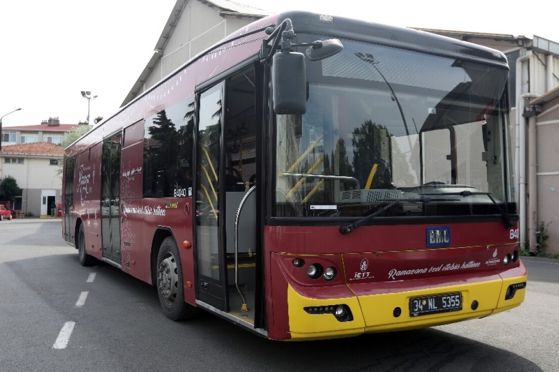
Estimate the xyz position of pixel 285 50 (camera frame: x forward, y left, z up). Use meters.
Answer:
(4.12, -0.04, 1.02)

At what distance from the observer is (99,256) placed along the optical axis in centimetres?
1051

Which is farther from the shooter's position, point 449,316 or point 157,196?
point 157,196

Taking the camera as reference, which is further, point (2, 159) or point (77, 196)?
point (2, 159)

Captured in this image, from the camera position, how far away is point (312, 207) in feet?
14.0

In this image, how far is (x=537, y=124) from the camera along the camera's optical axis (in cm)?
1630

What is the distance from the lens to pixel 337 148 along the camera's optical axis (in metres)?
4.39

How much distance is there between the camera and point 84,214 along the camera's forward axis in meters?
11.9

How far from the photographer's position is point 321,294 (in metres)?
4.15

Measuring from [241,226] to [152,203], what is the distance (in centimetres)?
245

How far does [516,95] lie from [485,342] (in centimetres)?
1293

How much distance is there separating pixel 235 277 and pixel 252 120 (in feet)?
5.04

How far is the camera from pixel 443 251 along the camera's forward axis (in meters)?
4.69

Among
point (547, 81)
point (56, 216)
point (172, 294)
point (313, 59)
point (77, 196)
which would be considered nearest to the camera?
point (313, 59)

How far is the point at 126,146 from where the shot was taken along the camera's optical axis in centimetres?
871

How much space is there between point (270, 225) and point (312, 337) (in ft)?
2.99

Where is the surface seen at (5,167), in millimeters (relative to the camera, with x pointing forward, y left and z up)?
(66191, 33472, 2212)

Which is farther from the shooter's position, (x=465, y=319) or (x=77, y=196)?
(x=77, y=196)

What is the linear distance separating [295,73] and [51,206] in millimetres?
68631

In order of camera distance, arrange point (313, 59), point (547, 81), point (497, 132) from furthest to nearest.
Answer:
point (547, 81)
point (497, 132)
point (313, 59)

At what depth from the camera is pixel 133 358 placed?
5.20 metres

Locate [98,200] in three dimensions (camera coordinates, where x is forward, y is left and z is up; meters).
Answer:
(10.46, 3.48, -0.27)

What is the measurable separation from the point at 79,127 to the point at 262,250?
168 feet
